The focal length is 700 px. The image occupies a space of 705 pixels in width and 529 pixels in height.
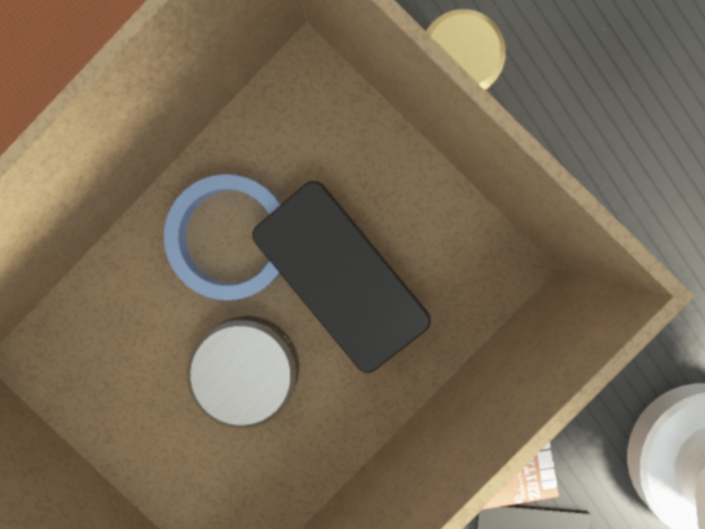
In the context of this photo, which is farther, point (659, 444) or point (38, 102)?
point (38, 102)

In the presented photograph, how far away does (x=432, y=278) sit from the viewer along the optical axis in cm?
57.0

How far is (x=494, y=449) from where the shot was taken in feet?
1.262

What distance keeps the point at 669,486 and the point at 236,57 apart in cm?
46.2

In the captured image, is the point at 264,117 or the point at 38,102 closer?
the point at 264,117

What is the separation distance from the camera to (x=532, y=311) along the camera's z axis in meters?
0.532

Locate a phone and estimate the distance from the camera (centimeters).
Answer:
(340, 277), 53.4 centimeters

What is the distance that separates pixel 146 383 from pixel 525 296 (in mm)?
319

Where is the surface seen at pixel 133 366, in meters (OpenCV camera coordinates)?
(-0.180, 0.084, 0.581)

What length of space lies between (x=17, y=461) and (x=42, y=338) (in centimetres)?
10.4

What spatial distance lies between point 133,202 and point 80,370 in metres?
0.146

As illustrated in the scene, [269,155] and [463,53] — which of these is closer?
[463,53]

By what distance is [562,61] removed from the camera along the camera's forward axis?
560mm

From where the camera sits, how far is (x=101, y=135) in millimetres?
413

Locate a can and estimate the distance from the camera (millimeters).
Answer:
(243, 371), 543 millimeters

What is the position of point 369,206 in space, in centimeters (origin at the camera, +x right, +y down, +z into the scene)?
(1.4, -4.7, 56.8)

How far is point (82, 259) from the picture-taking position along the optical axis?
576 mm

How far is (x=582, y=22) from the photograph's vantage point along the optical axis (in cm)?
55.8

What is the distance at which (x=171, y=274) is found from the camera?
575 millimetres
